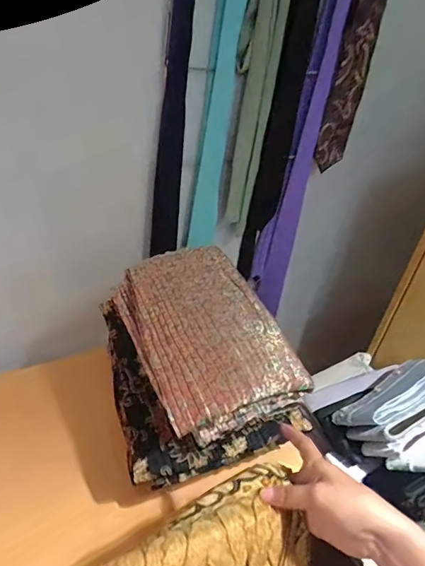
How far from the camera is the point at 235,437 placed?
57.3cm

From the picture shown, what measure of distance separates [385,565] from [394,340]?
822 millimetres

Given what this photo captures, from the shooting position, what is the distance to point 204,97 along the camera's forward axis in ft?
2.365

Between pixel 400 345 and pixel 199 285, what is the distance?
69.1cm

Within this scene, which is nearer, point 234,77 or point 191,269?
point 191,269

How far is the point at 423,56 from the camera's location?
0.713 m

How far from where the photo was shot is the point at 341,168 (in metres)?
1.095

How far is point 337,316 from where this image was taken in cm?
132.5

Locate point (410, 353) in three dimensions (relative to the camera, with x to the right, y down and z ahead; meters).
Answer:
(0.487, 0.175, 1.070)

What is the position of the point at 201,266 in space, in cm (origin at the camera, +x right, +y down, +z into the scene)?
(-1.7, -2.6, 66.1)

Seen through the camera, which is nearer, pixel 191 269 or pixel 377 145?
pixel 191 269

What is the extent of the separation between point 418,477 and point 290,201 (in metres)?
0.572

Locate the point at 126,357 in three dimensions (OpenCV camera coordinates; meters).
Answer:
(-0.127, 0.110, 0.628)

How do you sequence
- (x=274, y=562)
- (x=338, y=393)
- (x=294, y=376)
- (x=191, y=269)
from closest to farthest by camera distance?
1. (x=274, y=562)
2. (x=294, y=376)
3. (x=191, y=269)
4. (x=338, y=393)

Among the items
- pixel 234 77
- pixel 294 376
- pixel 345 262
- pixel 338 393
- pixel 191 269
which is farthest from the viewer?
pixel 345 262

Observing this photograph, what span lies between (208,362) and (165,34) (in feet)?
1.582

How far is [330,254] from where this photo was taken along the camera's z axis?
125.8 cm

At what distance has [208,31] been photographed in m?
0.667

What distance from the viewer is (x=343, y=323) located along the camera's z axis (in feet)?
4.331

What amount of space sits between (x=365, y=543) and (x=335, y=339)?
107.5 centimetres

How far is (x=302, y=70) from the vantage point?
2.589 feet

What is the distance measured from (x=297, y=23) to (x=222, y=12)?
0.485ft
